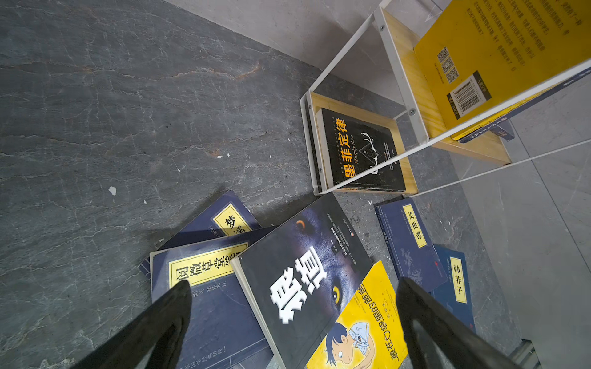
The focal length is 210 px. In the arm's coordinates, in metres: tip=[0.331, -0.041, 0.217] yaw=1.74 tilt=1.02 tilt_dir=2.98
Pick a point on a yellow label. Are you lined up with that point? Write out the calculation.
Yellow label: pixel (207, 264)
Where the gripper would land, going straight down: (217, 291)
Error right in the picture ≈ -0.016 m
Error up in the picture ≈ 0.026 m
Picture right, in the arm's axes = (cos(yaw), sin(yaw)) = (cos(1.74), sin(1.74)) = (-0.168, 0.986)
Picture up, in the arm's axes = (-sin(yaw), cos(yaw)) = (-0.986, -0.168)
Move = error right × picture right + error up × picture up = -0.016 × (-0.168, 0.986) + 0.026 × (-0.986, -0.168) = (-0.023, -0.020) m
Goal = tip + move = (0.331, -0.041) + (-0.023, -0.020) = (0.308, -0.061) m
Length of the move = √((-0.023)² + (-0.020)²) = 0.030 m
Lined up (within 0.02 m)? 0.030 ≥ 0.02, so no
